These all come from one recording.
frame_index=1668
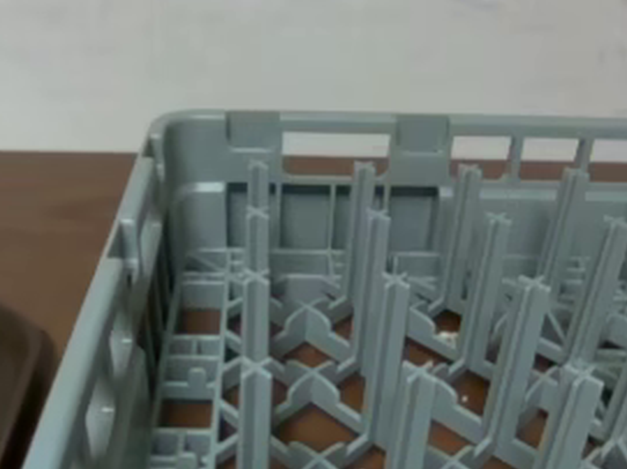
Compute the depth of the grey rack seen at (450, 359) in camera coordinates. Along the camera's viewing axis, the grey rack seen at (450, 359) is 38.8 centimeters out.
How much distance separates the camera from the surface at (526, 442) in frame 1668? The camera depth at the surface at (526, 442) in frame 1668 is 33.2 centimeters.
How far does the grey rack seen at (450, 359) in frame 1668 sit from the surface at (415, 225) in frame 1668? The distance of the surface at (415, 225) in frame 1668 from the grey rack seen at (450, 359) in frame 1668 is about 8.9 centimeters.
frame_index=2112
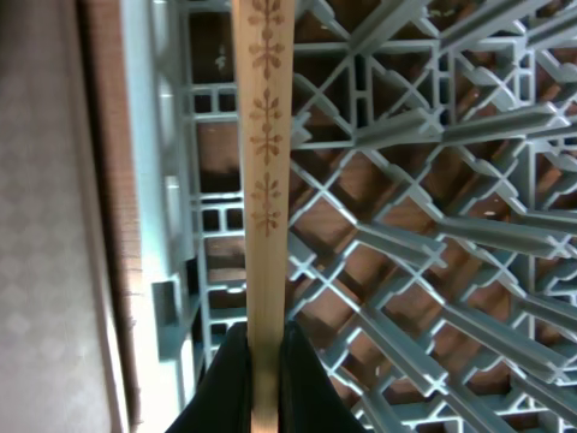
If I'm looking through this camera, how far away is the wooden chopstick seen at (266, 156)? The picture puts the wooden chopstick seen at (266, 156) at a depth of 6.2 centimeters.
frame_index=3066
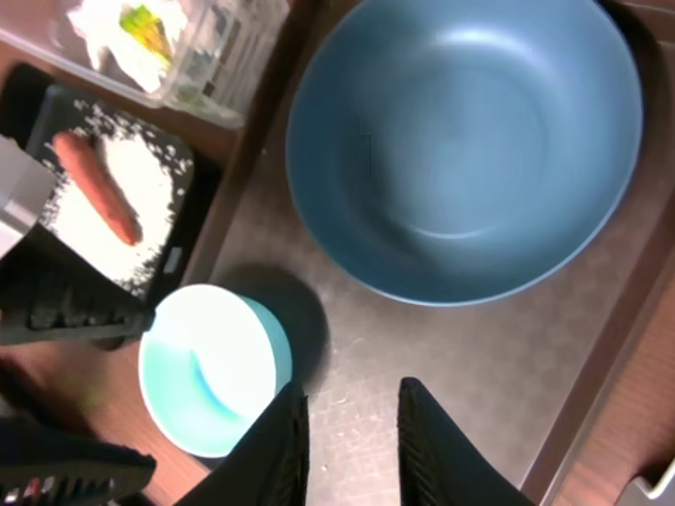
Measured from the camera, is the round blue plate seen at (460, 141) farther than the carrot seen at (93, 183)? no
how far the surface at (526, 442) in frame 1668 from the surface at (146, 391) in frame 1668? The estimated distance from the surface at (146, 391) in frame 1668 to the surface at (526, 442) in frame 1668 is 16.6 centimeters.
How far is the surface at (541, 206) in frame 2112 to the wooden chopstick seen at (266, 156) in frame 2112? The straight-line distance between the surface at (541, 206) in frame 2112 and the wooden chopstick seen at (266, 156) in frame 2112 is 24.5 centimeters.
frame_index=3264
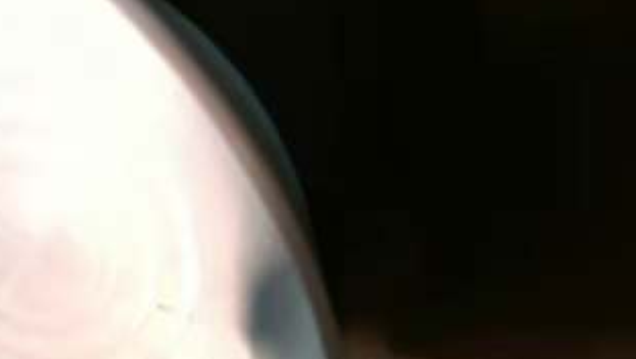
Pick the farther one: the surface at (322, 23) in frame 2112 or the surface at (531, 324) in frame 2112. Of the pair the surface at (322, 23) in frame 2112 and the surface at (531, 324) in frame 2112, the one farther out is the surface at (531, 324) in frame 2112.
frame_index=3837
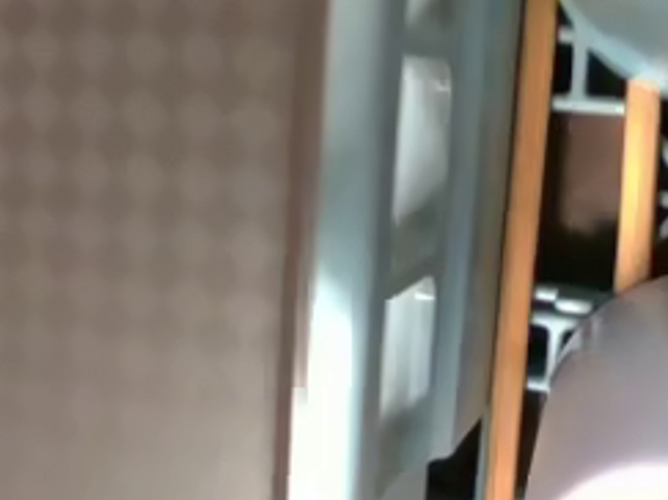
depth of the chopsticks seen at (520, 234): From where the picture was taken, the chopsticks seen at (520, 234) are about 20.3 centimeters away.
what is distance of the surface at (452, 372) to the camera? Relative to the camera, the surface at (452, 372) sits at a depth of 18.1 centimeters.
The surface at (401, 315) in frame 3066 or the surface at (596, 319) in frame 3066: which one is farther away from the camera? When the surface at (401, 315) in frame 3066 and the surface at (596, 319) in frame 3066 are compared by camera distance, the farther is the surface at (401, 315) in frame 3066.
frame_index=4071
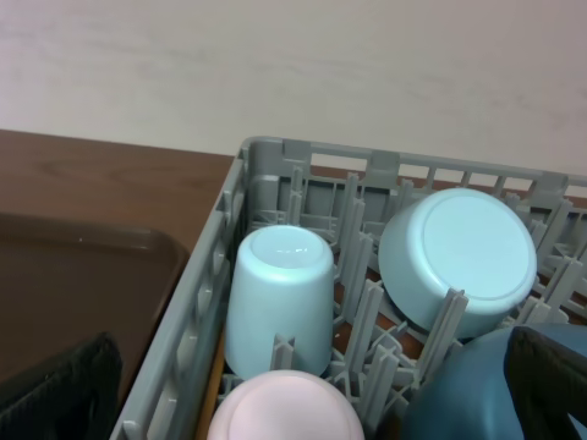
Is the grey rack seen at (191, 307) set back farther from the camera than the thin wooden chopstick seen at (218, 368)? no
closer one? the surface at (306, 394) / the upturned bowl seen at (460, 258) Depth-wise, of the surface at (306, 394) and the upturned bowl seen at (460, 258), the nearer is the surface at (306, 394).
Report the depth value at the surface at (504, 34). The depth of the surface at (504, 34) is 51.6 centimeters.
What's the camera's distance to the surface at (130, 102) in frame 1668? The distance between the lens and the surface at (130, 102) in frame 1668 is 59.2 centimeters.
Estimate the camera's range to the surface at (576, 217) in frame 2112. The distance between the lens and the surface at (576, 217) in frame 2112 is 21.9 centimeters.
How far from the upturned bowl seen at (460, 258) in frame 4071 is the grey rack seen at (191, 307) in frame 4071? Straight-line distance, the grey rack seen at (191, 307) in frame 4071 to the upturned bowl seen at (460, 258) in frame 4071: 18.4 centimeters.
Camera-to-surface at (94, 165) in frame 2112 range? The picture puts the surface at (94, 165) in frame 2112 at a depth of 21.7 centimeters.
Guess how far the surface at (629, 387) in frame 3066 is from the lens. Along the camera's viewing axis, the surface at (629, 387) in frame 3066 is 25.8 centimeters out.
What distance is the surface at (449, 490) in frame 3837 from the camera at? The estimated depth of the surface at (449, 490) in frame 3837 from the camera is 21.6 centimeters.
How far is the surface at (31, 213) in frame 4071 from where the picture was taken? The camera sees the surface at (31, 213) in frame 4071 at a depth of 42.8 centimeters.
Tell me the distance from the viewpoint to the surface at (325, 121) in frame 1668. The surface at (325, 121) in frame 1668 lies at roughly 42.4 centimeters from the camera.
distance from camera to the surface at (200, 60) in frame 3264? Measured from the camera, the surface at (200, 60) in frame 3264 is 9.6 centimeters away.
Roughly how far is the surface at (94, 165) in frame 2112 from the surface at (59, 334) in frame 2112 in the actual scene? The straight-line distance between the surface at (94, 165) in frame 2112 and the surface at (59, 334) in frame 2112 is 10.5 centimeters.
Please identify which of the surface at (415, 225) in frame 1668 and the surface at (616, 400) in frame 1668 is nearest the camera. Between the surface at (415, 225) in frame 1668 and the surface at (616, 400) in frame 1668, the one that comes first in depth is the surface at (616, 400) in frame 1668.
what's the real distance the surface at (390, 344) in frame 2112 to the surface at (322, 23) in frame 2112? Going straight from the surface at (390, 344) in frame 2112 to the surface at (322, 23) in frame 2112 covers 17.6 centimeters.
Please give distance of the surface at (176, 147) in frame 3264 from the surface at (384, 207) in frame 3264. The Euclidean distance from the surface at (176, 147) in frame 3264 to the surface at (384, 207) in frame 3264 measures 3.2 centimeters.
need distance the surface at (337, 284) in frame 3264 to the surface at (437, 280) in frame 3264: The segment joining the surface at (337, 284) in frame 3264 and the surface at (437, 280) in frame 3264 has a length of 1.5 centimeters.
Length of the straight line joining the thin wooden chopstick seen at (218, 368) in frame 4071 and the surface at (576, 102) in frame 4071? Taking depth into account, the thin wooden chopstick seen at (218, 368) in frame 4071 and the surface at (576, 102) in frame 4071 are 60.2 centimeters apart.
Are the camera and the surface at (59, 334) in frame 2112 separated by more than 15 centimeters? yes
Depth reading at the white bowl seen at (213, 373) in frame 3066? In camera coordinates, the white bowl seen at (213, 373) in frame 3066 has a depth of 37.3 centimeters.
